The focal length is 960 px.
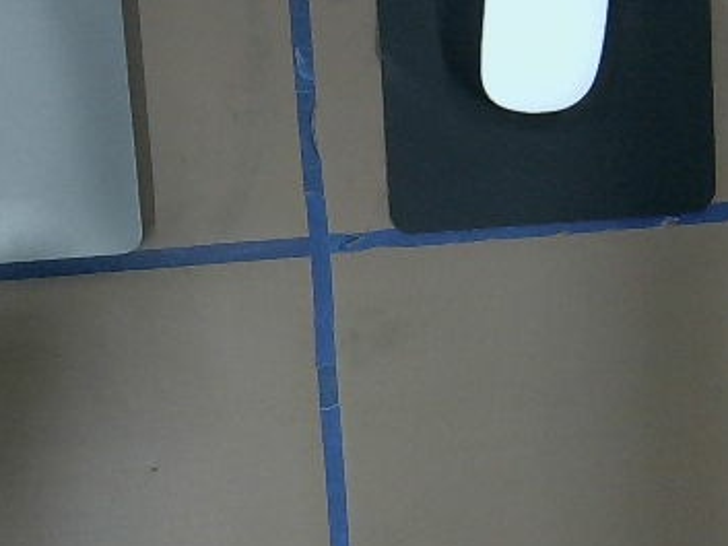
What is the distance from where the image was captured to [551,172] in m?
0.488

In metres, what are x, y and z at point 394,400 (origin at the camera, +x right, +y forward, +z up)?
(0.015, 0.490, -0.065)

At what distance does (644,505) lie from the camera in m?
0.510

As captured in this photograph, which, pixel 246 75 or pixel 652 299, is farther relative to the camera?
pixel 652 299

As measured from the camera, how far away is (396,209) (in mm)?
481

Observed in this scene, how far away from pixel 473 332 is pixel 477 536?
10.7 cm

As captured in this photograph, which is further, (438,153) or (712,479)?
(712,479)

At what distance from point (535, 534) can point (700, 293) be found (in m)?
0.149

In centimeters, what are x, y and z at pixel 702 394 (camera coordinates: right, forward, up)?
(17.1, 50.8, -6.2)

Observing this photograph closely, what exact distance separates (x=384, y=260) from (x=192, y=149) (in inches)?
4.33

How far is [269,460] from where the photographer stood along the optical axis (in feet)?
1.593

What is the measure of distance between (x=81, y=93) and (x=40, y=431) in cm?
17.1

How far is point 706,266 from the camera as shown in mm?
501

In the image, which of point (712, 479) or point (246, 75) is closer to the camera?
point (246, 75)

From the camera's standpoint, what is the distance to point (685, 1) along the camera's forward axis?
0.488 m

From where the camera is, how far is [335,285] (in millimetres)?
481

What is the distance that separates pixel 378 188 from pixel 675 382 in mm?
182

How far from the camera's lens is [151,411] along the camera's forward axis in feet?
1.563

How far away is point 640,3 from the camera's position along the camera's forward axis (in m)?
0.485

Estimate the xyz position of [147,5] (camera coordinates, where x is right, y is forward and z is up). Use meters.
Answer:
(-0.104, 0.458, 0.130)

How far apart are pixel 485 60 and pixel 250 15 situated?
11.4 centimetres
